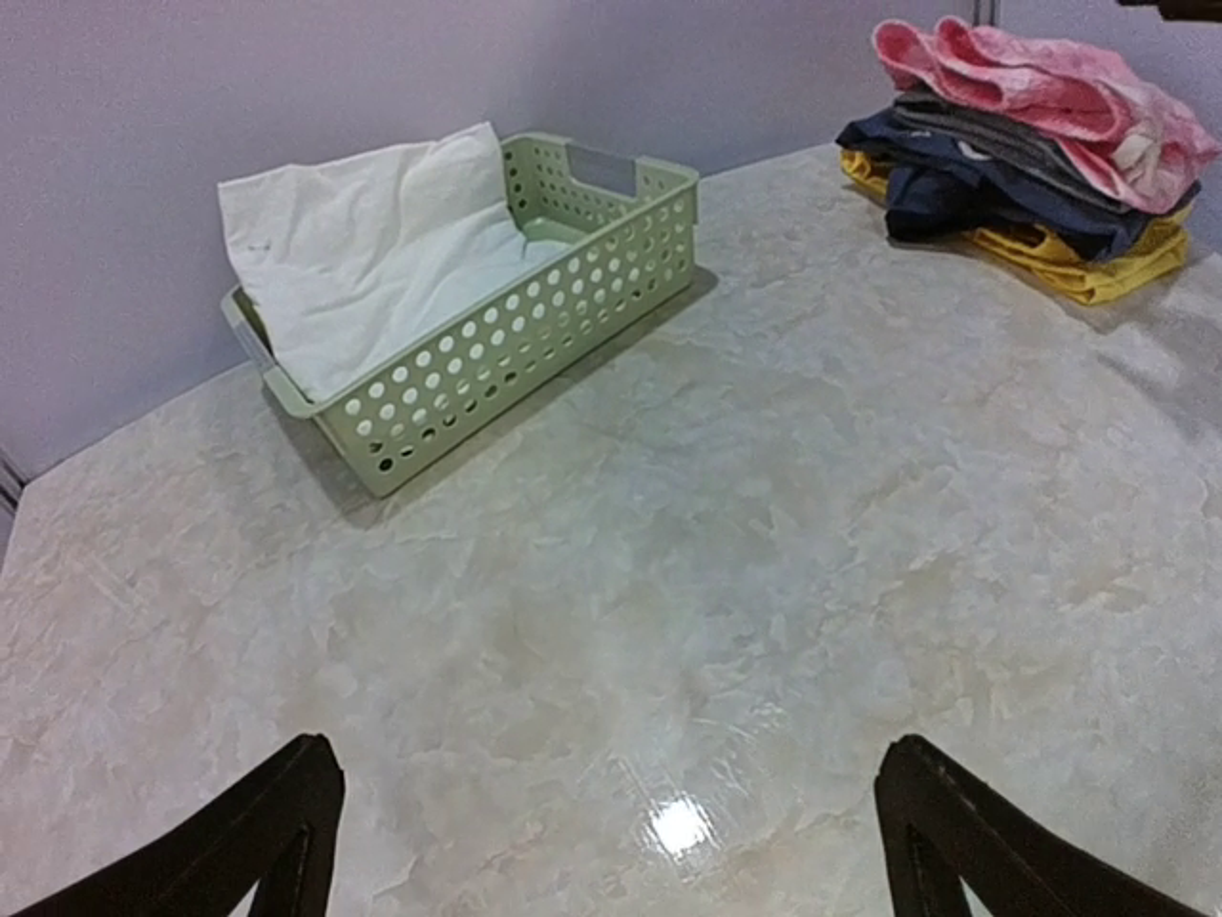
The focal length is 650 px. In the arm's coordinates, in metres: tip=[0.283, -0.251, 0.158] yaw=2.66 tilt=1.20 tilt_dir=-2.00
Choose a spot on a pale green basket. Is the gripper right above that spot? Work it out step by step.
Pale green basket: at (430, 396)
Spot straight below the gripper: (661, 881)
Error right in the picture ≈ -0.111 m
Error up in the picture ≈ 0.232 m
Picture right, in the arm's axes = (cos(yaw), sin(yaw)) = (cos(2.66), sin(2.66)) = (-0.886, 0.463)
Picture up, in the arm's axes = (-sin(yaw), cos(yaw)) = (-0.463, -0.886)
Move = error right · picture right + error up · picture up = -0.111 · (-0.886, 0.463) + 0.232 · (-0.463, -0.886) = (-0.009, -0.257) m
New position = tip + move = (0.283, -0.251) + (-0.009, -0.257) = (0.274, -0.508) m
Length of the move = √((-0.009)² + (-0.257)²) = 0.257 m
Lined up (within 0.02 m)? 0.257 ≥ 0.02, so no
